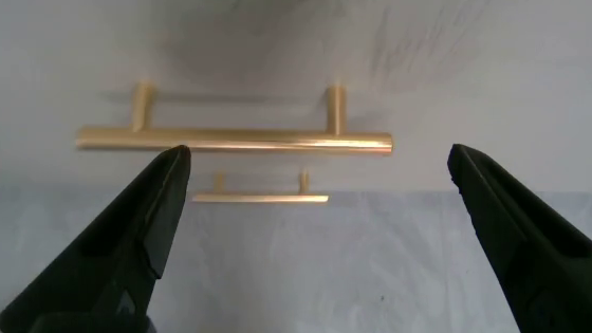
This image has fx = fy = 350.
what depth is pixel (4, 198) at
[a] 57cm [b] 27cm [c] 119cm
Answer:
[a] 57cm
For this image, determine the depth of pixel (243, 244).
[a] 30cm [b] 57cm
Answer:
[b] 57cm
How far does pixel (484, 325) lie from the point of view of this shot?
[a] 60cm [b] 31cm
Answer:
[a] 60cm
